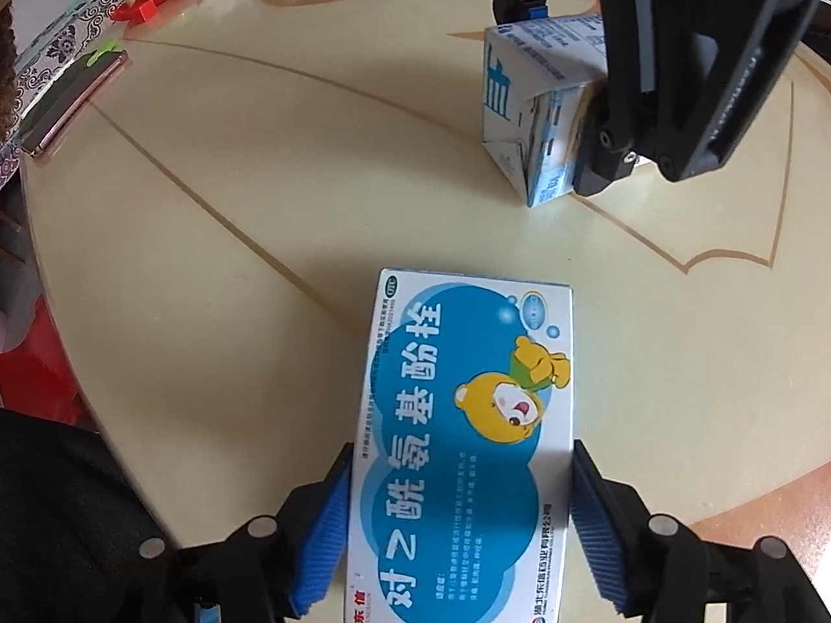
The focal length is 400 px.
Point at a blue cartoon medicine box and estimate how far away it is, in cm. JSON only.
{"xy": [461, 468], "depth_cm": 10.1}
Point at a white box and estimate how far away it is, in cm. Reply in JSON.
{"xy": [544, 67], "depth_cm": 9.1}
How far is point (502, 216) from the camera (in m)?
0.151
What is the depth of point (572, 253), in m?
0.146
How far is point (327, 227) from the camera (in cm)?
15.1
